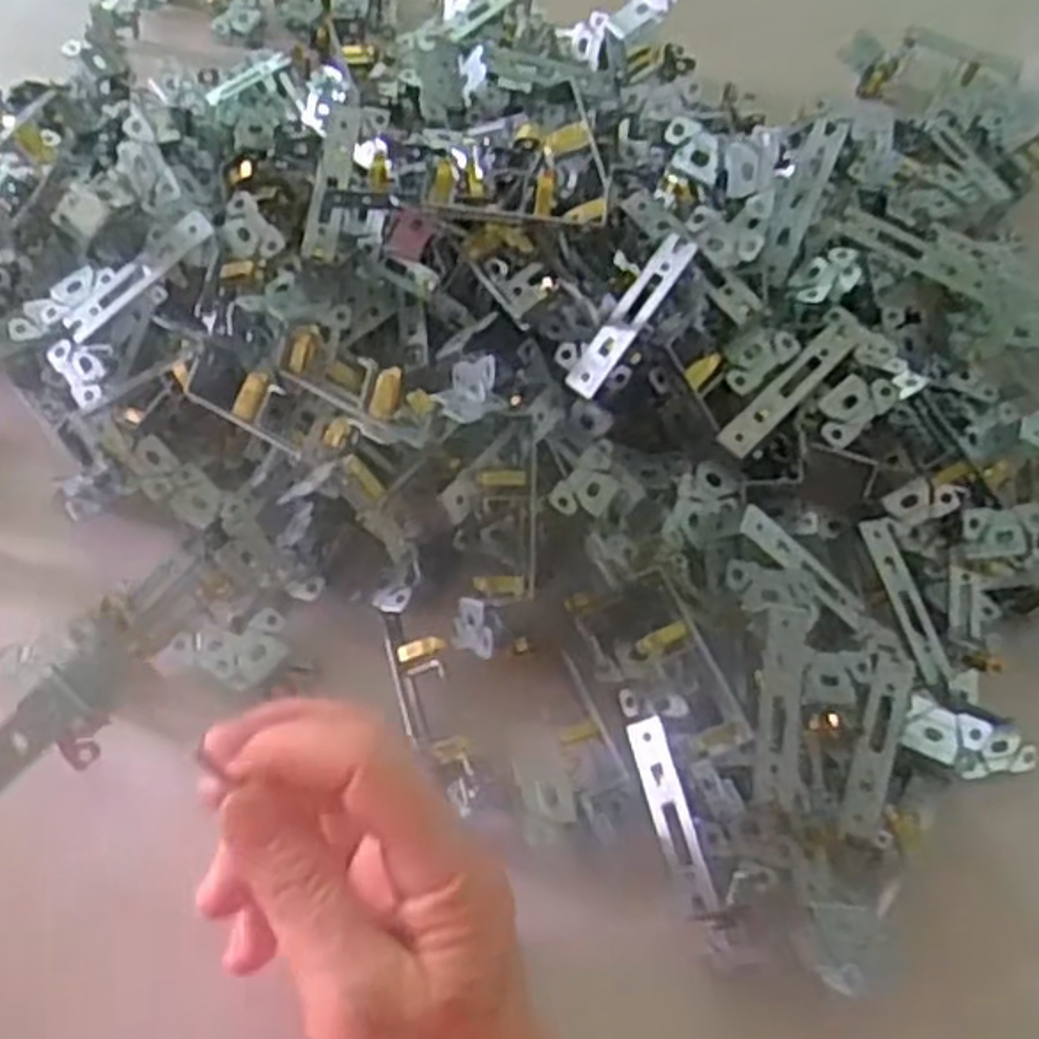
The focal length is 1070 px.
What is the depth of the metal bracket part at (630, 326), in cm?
39.5
